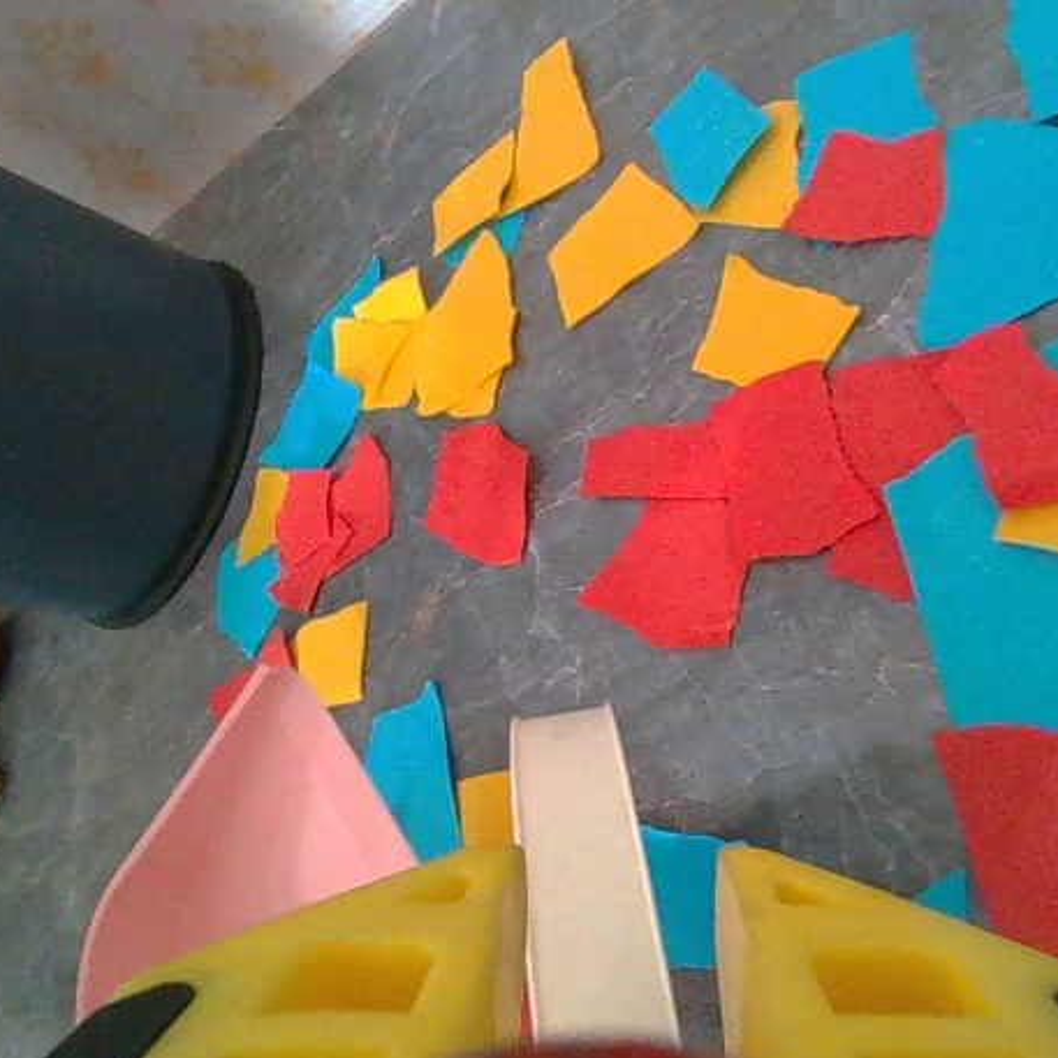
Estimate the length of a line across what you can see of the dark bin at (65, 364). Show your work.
Actual size ≈ 21.1 cm
Edge pixels: (67, 202), (67, 610)
Apparent size = 610 - 202 = 408 px
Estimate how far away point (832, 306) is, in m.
0.277
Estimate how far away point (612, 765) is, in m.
0.169
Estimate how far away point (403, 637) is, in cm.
36.7
